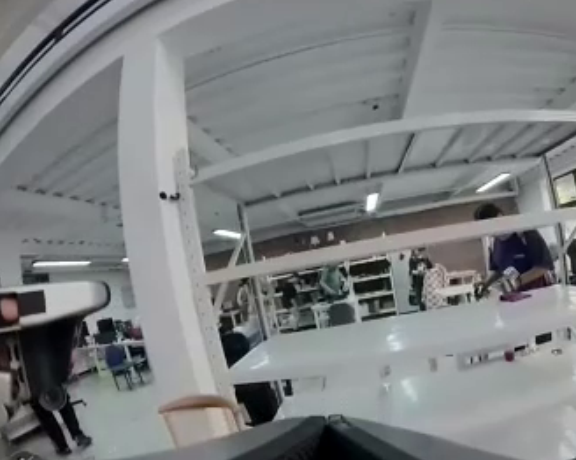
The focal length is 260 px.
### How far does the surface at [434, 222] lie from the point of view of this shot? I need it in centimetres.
403.6 cm

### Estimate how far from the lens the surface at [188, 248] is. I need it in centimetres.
108.7 cm

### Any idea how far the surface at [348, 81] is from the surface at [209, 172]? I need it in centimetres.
166.0 cm

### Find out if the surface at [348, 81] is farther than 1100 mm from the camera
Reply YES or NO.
YES

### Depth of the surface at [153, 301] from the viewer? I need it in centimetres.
98.5 cm

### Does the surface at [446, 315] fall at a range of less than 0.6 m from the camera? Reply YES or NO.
NO

